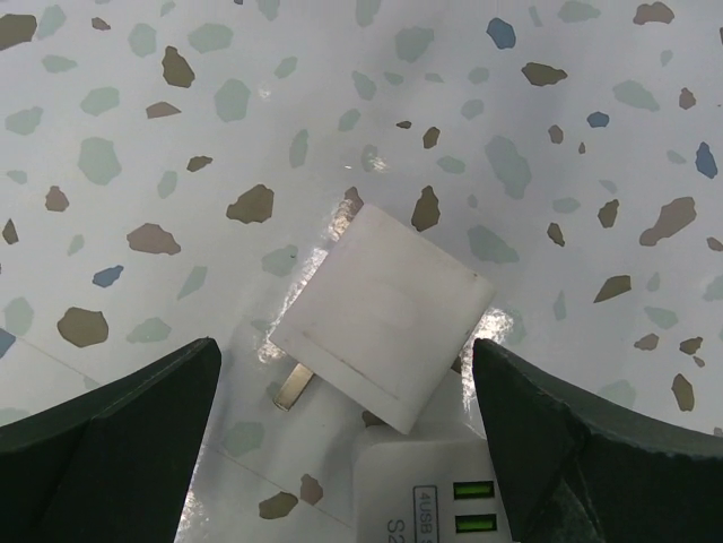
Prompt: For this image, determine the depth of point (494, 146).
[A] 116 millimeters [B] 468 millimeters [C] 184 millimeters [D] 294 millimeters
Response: C

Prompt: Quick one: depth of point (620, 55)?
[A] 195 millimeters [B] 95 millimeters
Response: A

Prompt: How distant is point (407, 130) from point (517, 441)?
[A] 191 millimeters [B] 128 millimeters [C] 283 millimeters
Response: B

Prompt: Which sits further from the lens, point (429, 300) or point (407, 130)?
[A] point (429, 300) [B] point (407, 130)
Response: B

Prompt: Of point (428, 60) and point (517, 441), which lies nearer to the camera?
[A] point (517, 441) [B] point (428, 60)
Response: A

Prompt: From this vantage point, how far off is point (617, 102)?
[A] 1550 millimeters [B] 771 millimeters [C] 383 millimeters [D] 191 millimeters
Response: D

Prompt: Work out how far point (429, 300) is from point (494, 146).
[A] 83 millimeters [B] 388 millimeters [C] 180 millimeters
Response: A

